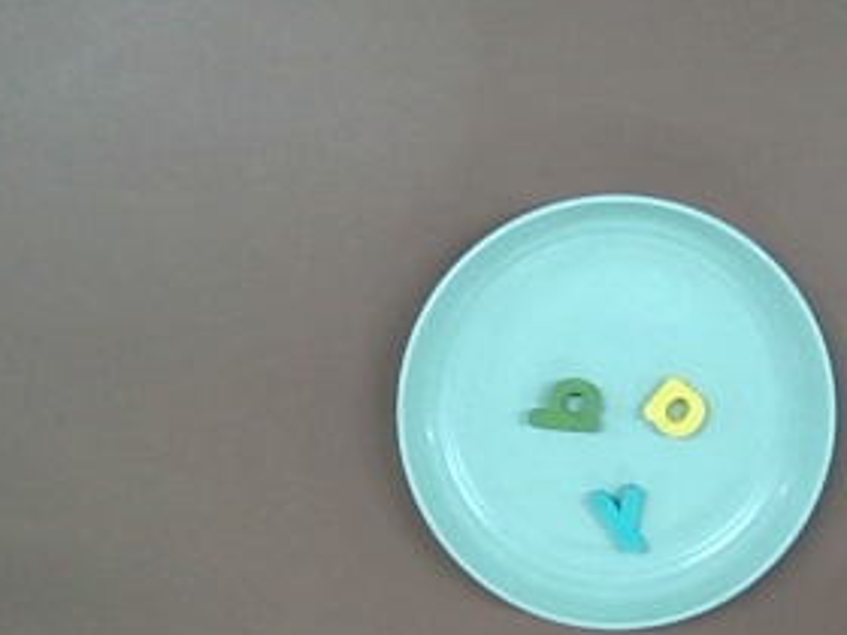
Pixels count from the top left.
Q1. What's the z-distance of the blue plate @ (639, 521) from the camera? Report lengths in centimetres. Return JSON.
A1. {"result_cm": 55.6}

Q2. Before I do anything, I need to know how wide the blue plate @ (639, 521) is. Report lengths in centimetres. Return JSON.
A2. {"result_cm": 19.8}

